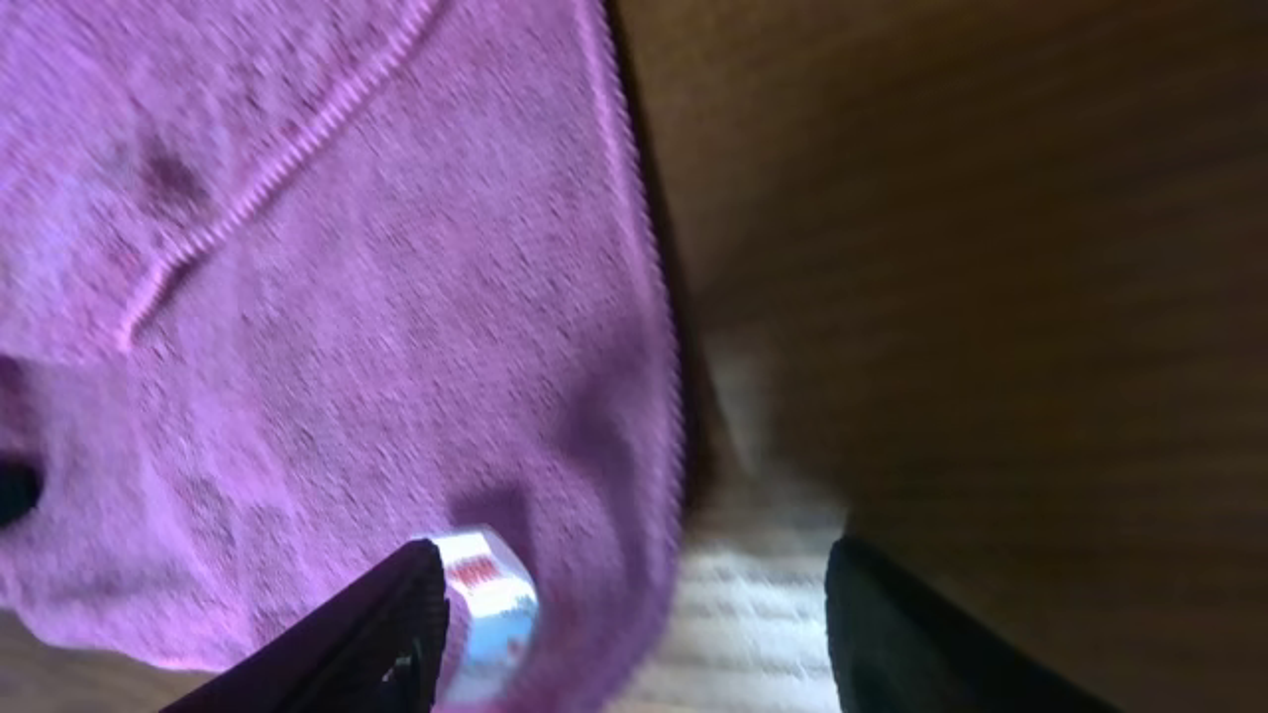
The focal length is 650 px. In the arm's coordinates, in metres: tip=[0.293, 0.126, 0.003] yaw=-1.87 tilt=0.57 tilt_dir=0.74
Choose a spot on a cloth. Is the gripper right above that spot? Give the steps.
Cloth: pixel (341, 349)
Where the gripper would land: (669, 550)
Offset right in the picture ≈ -0.079 m
Offset up in the picture ≈ 0.028 m
Picture right, in the arm's axes = (cos(yaw), sin(yaw)) = (cos(-1.87), sin(-1.87)) = (-0.295, -0.956)
Picture up, in the arm's axes = (-sin(yaw), cos(yaw)) = (0.956, -0.295)
Move = offset right × picture right + offset up × picture up = -0.079 × (-0.295, -0.956) + 0.028 × (0.956, -0.295) = (0.050, 0.067) m
Target = tip + move = (0.293, 0.126) + (0.050, 0.067) = (0.343, 0.193) m
Length of the move = √(0.050² + 0.067²) = 0.084 m
Lined up (within 0.02 m)? 0.084 ≥ 0.02, so no
